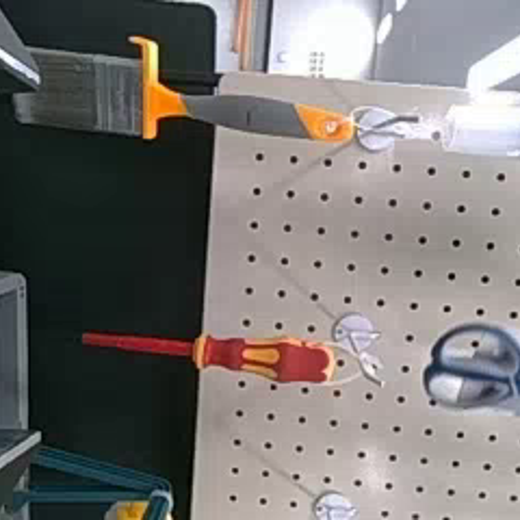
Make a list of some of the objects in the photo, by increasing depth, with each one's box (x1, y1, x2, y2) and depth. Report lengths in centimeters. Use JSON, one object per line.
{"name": "paint brush", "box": [13, 37, 355, 143], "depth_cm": 31.8}
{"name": "red screwdriver", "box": [82, 332, 336, 384], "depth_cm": 33.1}
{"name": "metal pegboard hook", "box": [332, 312, 384, 386], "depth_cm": 41.4}

